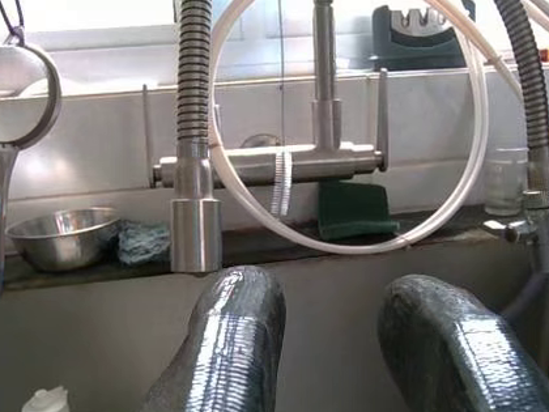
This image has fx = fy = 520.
Question: Splitting the photo down the middle, which half would be wrong to throw away if the smaller steel bowl at pixel (x=63, y=241) is needed, left or right?
a. left b. right
Answer: a.

Question: To retreat from the smaller steel bowl at pixel (x=63, y=241), should a gripper at the image's centre head left or right in the picture?
a. left b. right
Answer: b.

